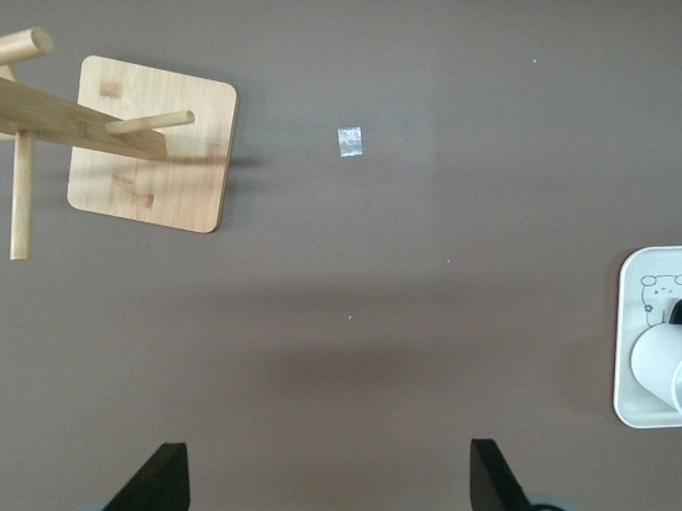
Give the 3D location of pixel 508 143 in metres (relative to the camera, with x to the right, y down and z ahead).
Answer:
(0.184, -0.123, 0.521)

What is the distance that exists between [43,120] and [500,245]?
1.430 feet

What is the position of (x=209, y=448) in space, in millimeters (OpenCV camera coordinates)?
(-155, 229, 564)

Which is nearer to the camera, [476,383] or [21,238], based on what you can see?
[21,238]

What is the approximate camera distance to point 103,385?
1.827ft

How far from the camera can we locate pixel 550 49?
50.9cm

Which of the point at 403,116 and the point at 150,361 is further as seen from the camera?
the point at 150,361

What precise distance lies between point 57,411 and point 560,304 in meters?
0.597

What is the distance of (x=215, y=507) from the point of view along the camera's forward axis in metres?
0.573

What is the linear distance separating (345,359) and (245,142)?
0.874ft

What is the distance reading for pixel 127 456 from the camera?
0.566 metres

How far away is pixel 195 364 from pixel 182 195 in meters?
0.192

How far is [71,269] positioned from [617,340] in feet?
2.069

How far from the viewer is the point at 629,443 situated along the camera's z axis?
55.8 centimetres

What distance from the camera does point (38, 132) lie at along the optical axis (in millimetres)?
316

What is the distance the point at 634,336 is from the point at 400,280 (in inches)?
11.24

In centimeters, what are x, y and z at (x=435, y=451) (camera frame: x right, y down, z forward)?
(11.4, 23.5, 56.2)

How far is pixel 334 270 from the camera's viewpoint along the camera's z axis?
1.768 feet

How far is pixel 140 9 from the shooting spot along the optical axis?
51.0 centimetres

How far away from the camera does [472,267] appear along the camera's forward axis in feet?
1.760

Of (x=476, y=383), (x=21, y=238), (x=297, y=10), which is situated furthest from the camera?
(x=476, y=383)

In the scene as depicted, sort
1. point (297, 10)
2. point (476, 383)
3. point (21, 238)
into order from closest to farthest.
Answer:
point (21, 238), point (297, 10), point (476, 383)
